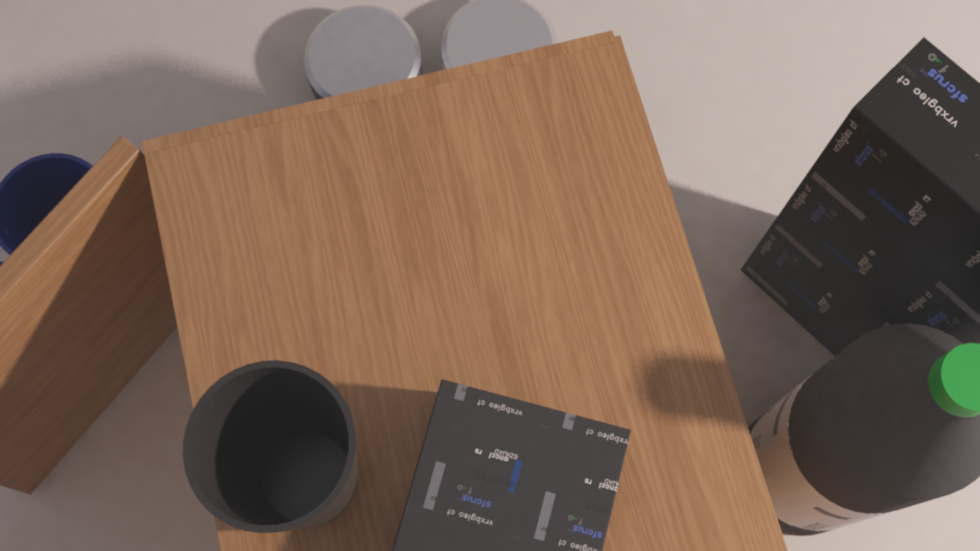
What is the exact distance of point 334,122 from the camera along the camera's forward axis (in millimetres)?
647

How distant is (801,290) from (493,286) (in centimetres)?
27.4

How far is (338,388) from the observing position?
60.5cm

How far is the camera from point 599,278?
2.042ft

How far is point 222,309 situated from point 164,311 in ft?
0.682

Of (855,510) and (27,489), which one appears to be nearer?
(855,510)

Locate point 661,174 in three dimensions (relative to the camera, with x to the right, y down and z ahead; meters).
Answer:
(0.091, -0.054, 0.639)

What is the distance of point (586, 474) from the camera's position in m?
0.559

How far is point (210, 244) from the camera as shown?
62.7 centimetres

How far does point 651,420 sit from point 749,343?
26.4cm

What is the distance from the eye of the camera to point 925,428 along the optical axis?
54.8 centimetres

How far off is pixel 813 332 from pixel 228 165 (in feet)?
1.403

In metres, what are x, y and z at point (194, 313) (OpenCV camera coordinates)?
(-0.152, 0.019, 0.617)

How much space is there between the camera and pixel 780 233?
76.2cm

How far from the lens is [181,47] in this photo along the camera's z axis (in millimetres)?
909

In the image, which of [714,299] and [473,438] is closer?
[473,438]

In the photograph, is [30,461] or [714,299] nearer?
[30,461]
